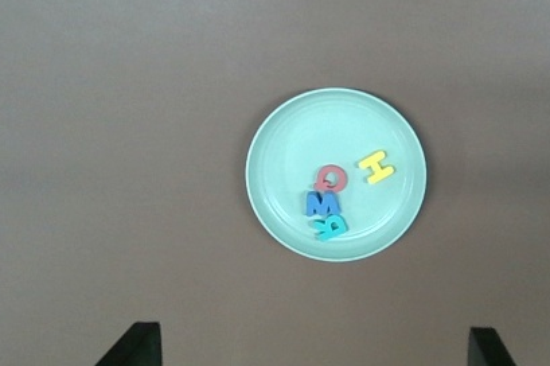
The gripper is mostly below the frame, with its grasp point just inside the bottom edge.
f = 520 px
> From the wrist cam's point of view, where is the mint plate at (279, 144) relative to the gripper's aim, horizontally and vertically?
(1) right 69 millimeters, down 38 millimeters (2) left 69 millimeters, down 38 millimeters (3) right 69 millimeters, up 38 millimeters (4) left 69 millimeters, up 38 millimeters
4
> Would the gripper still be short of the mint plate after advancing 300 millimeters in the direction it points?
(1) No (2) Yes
2
